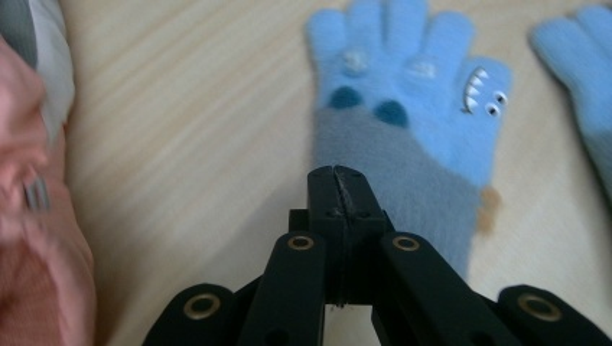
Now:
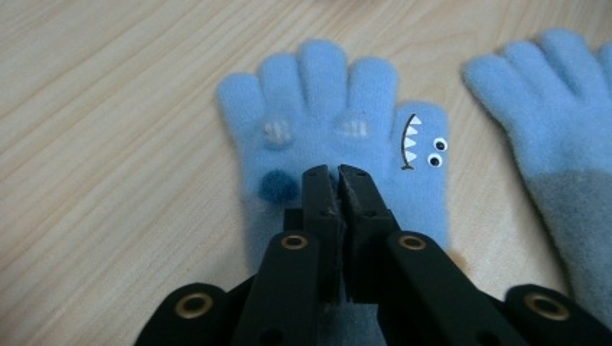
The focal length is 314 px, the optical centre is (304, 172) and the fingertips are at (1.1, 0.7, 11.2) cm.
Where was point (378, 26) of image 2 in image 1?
out of view
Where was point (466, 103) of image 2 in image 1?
[531, 64]
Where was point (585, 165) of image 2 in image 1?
out of view
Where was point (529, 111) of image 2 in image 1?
[595, 72]
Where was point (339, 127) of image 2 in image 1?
[410, 67]
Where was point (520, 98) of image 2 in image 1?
[587, 60]
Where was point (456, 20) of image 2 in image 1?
out of view
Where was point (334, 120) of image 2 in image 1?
[406, 60]
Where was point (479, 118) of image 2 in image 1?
[542, 80]
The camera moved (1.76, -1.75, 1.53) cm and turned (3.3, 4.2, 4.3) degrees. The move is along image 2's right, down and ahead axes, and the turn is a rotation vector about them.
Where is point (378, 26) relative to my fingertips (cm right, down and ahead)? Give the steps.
Match in image 1: out of view, so can't triangulate
Depth by eye: about 14.7 cm
Right of the camera = (x - centre x) * depth / focal length = (378 - 304) * 14.7 / 314 = 3.5 cm
Down from the camera = (y - centre y) * depth / focal length = (26 - 172) * 14.7 / 314 = -6.8 cm
From the fingertips = (right, down, depth) - fingertips = (3.5, -6.8, 14.7) - (1.1, 0.7, 11.2) = (2.4, -7.5, 3.5) cm
Between the fingers? no
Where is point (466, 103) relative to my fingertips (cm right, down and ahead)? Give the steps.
Match in image 1: (531, 64)
Lens distortion: small
Corrected for the turn = (531, 64) rotated by (-3.3, -4.2, -4.3) degrees = (487, 74)
Shift in y = 74 - 103 = -29 px
Pixels from centre = 74 - 172 = -98 px
Depth = (focal length * move down - pixels from centre * move ahead) / shift = (314 * (-1.75) - (-98) * 1.53) / (-29) = (-549.5 - (-149.94)) / (-29) = -399.56 / (-29) = 13.8 cm
Right of the camera = (x - centre x) * depth / focal length = (466 - 304) * 13.8 / 314 = 7.1 cm
Down from the camera = (y - centre y) * depth / focal length = (103 - 172) * 13.8 / 314 = -3.0 cm
From the fingertips = (right, down, depth) - fingertips = (7.1, -3.0, 13.8) - (1.1, 0.7, 11.2) = (6.0, -3.7, 2.6) cm
Between the fingers? no
